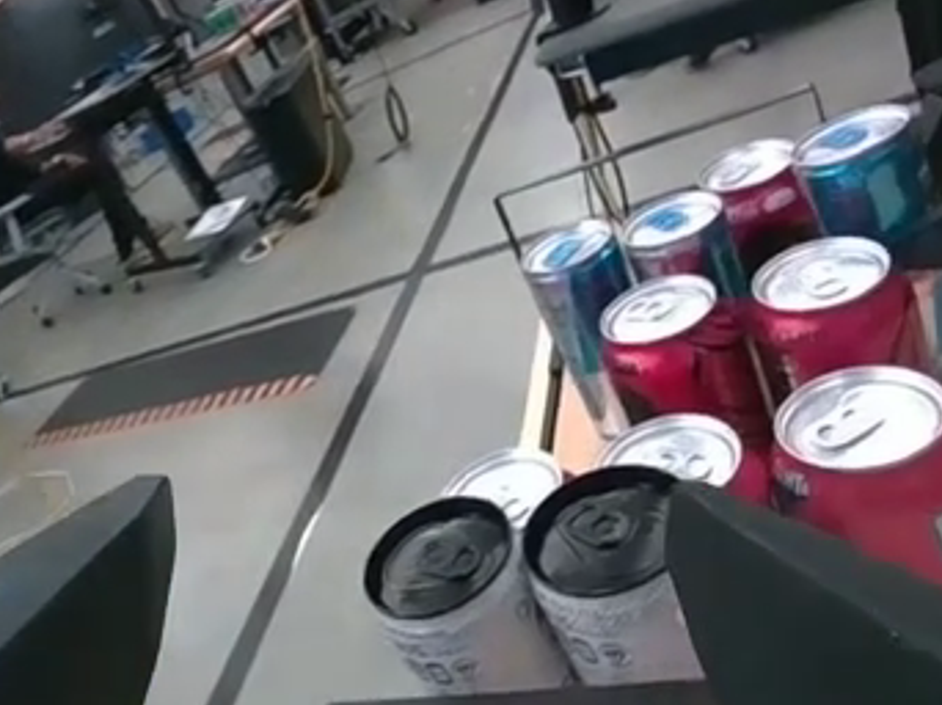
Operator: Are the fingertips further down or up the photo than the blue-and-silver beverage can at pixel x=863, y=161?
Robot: Down
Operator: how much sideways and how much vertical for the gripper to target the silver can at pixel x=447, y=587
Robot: 24 millimetres right and 112 millimetres down
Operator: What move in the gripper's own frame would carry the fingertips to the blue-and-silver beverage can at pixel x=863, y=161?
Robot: 227 millimetres right, 3 millimetres up and 316 millimetres forward
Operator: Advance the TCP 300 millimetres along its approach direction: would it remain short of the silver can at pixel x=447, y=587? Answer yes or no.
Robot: No
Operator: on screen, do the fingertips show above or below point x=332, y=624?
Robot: Above
